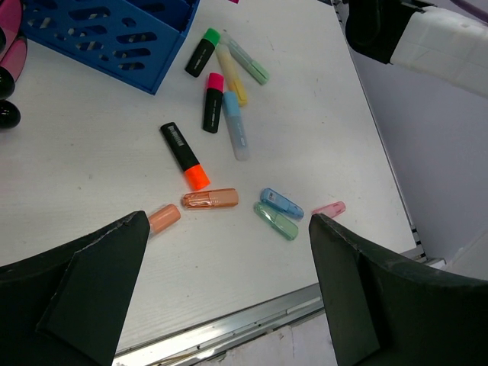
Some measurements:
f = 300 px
(1) Told to pick the object farther right in the photo, which should the robot choose: the orange-capped marker at column 197, row 178 or the pink marker at column 332, row 210?
Solution: the pink marker
(2) Going by the picture, should the pink marker at column 332, row 210 be shifted left or right to make it more off-centre?
Solution: right
